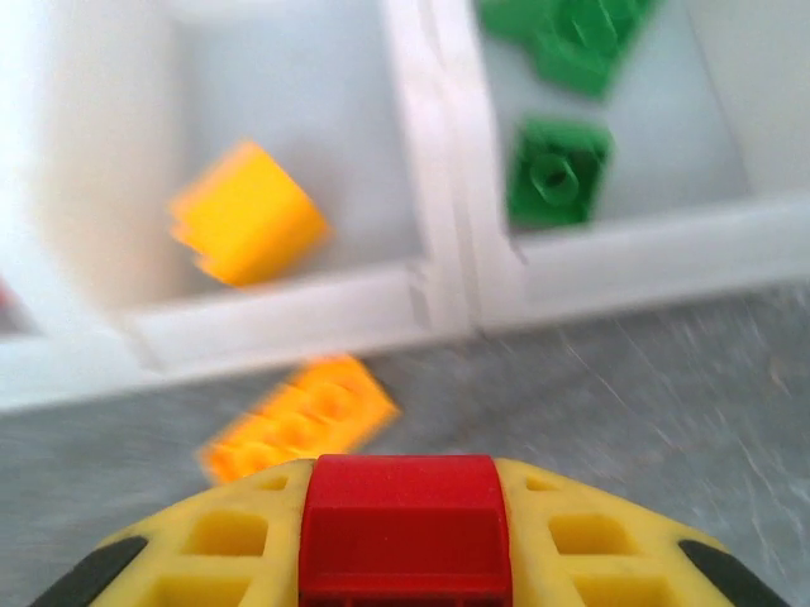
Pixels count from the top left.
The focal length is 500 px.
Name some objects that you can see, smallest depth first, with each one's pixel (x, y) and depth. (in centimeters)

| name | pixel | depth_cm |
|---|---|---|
| white plastic bin | [55, 347] | 15.3 |
| orange toy brick | [246, 220] | 16.9 |
| green toy brick | [557, 170] | 17.0 |
| orange toy brick | [332, 406] | 17.3 |
| green toy brick | [582, 46] | 18.3 |
| white plastic bin | [706, 191] | 18.4 |
| white plastic bin | [138, 96] | 18.6 |

